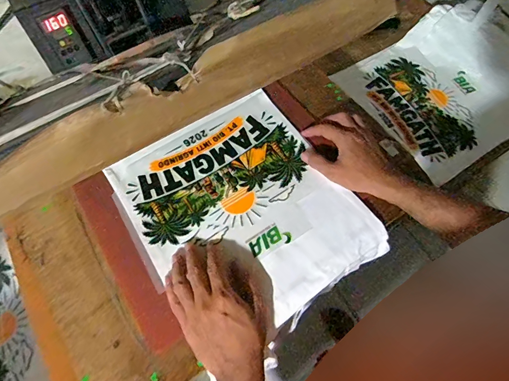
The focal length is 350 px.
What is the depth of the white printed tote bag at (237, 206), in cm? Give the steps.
Endpoints: (155, 143), (296, 324)
Actual size ≈ 34.3 cm
Size in pixels = √((296 - 155)² + (324 - 143)²) = 229 px
Depth = focal length × actual size / size in pixels = 350 × 34.3 / 229 = 52.4 cm
